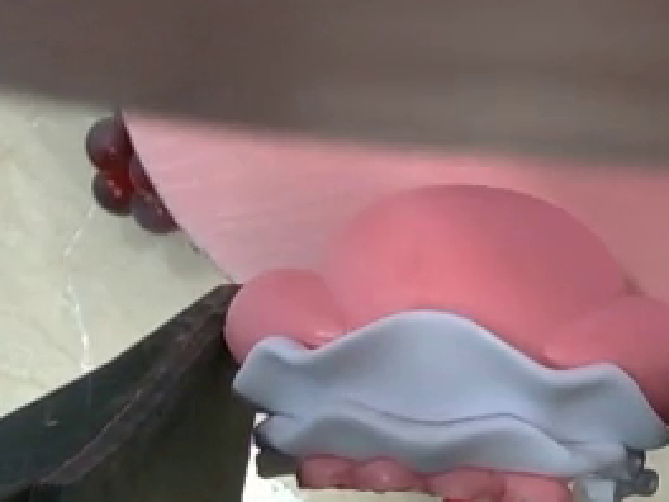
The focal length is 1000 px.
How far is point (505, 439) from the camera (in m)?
0.107
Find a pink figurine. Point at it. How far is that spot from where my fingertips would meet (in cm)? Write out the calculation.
Where the fingertips would meet: at (467, 303), depth ≈ 14.9 cm
Pink figurine: at (470, 356), depth ≈ 10.6 cm
Ahead = object depth - fingertip depth = 10.6 - 14.9 = -4.3 cm
Right of the fingertips ≈ 0.1 cm
Down from the fingertips ≈ 0.1 cm
Total distance = √(ahead² + right² + down²) = √((-4.3)² + 0.1² + 0.1²) = 4.3 cm
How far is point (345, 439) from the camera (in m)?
0.109
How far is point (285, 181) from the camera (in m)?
0.174
